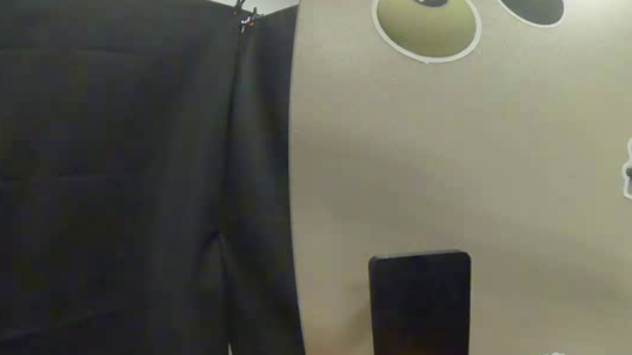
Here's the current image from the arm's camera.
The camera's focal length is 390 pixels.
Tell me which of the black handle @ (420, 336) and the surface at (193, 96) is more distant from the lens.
The surface at (193, 96) is further.
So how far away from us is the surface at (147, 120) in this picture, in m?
Close to 1.062 m.
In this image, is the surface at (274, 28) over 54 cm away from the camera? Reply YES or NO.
YES
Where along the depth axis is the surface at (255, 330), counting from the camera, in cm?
Close to 107.0 cm.
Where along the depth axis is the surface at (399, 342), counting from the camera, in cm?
It's roughly 8.9 cm from the lens.
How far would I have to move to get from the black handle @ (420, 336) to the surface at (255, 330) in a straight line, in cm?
Around 111.4 cm, point to point.
